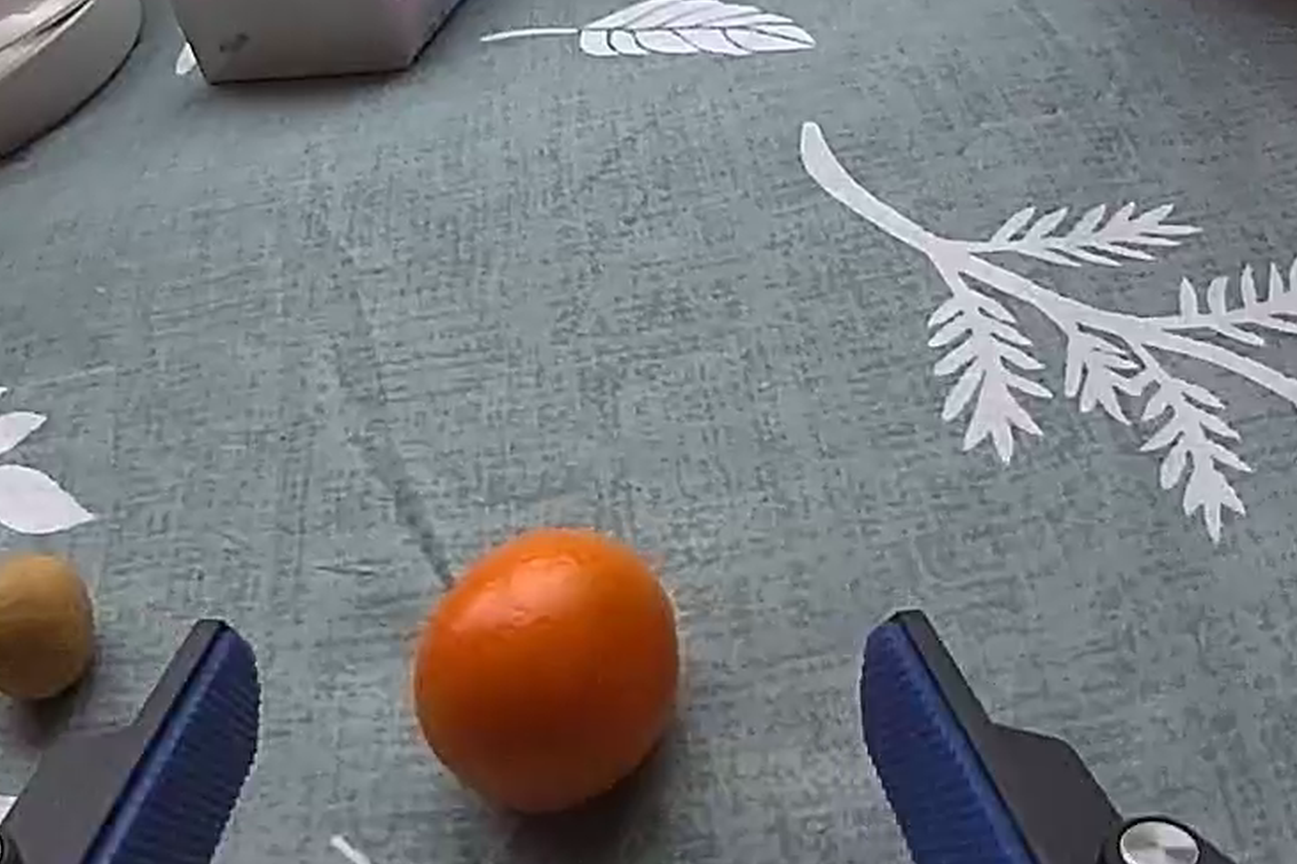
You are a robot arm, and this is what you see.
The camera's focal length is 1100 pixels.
1. Which side should I shove the kiwi at pixel (x=29, y=625) from, right or left, so it slides out of the frame across the more distant side edge?
[a] right
[b] left
b
2. If the kiwi at pixel (x=29, y=625) and the loose orange at pixel (x=543, y=667) traded places, would the kiwi at pixel (x=29, y=625) then be on the left or right of the loose orange at pixel (x=543, y=667) in the photo?
[a] right
[b] left
a
